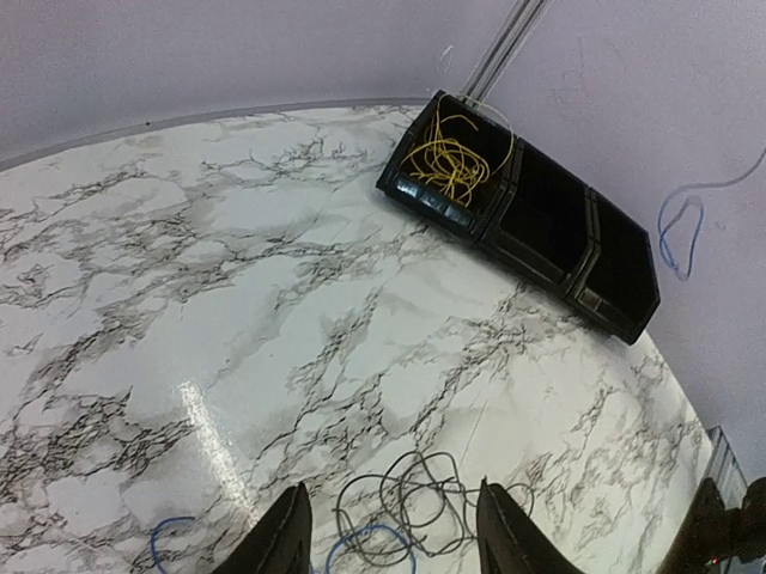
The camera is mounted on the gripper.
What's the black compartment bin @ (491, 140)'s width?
Around 0.120 metres across.
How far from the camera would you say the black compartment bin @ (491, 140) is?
The black compartment bin @ (491, 140) sits about 0.493 metres away.
